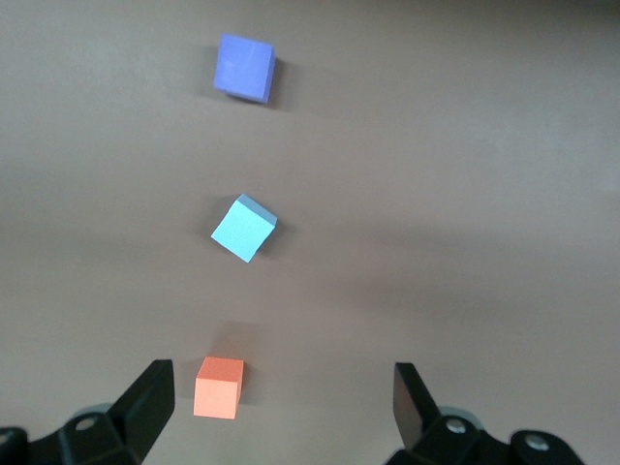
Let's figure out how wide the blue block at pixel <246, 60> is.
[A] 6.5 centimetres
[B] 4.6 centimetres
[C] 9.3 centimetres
[A] 6.5 centimetres
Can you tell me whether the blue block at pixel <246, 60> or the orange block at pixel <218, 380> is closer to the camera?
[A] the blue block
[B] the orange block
[A] the blue block
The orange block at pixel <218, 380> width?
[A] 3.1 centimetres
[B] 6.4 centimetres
[B] 6.4 centimetres
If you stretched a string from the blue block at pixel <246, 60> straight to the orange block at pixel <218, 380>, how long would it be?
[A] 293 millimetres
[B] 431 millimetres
[B] 431 millimetres
